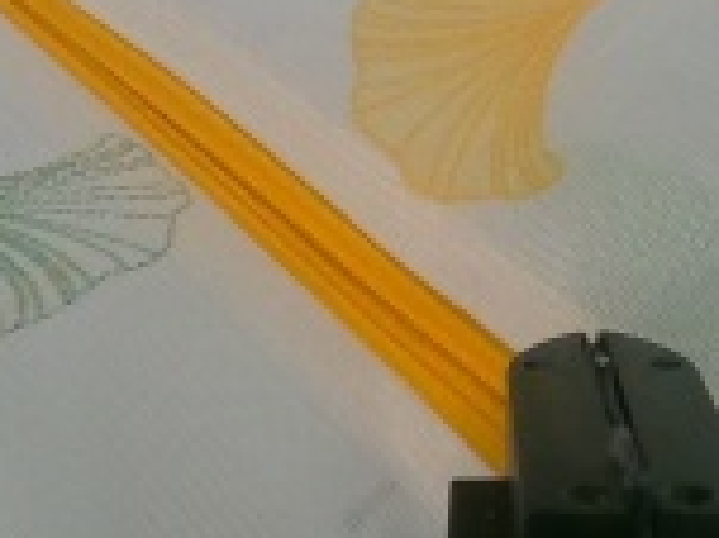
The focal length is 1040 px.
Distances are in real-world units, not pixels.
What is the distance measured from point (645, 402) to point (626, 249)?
0.077ft

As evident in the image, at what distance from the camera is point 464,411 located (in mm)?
99

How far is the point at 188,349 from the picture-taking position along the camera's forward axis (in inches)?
4.67

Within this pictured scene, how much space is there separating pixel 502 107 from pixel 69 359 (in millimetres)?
58

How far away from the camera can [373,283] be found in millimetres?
113

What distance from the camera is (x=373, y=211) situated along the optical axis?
119 millimetres

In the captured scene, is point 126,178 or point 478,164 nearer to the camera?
point 478,164

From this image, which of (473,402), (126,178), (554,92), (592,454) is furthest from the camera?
(126,178)

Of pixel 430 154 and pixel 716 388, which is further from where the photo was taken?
pixel 430 154

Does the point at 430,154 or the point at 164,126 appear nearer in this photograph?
the point at 430,154

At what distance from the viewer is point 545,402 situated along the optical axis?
0.276 feet

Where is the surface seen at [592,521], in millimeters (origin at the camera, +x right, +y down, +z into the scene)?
(16, 18, 70)

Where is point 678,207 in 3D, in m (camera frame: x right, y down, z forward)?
(0.032, -0.006, 0.102)

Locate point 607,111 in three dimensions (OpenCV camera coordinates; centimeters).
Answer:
(2.7, -1.7, 11.3)

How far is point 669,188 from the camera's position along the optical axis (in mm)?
104

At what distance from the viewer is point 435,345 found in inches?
4.08

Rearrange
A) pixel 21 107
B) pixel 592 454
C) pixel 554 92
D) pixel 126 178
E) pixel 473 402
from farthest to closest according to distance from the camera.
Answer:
pixel 21 107
pixel 126 178
pixel 554 92
pixel 473 402
pixel 592 454

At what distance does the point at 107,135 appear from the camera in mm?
150

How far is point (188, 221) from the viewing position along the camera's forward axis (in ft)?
0.432

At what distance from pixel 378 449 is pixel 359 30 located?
6.9 centimetres

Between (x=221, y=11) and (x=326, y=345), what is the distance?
0.070 metres

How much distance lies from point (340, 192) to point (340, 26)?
3.6 centimetres

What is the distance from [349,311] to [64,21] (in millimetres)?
84
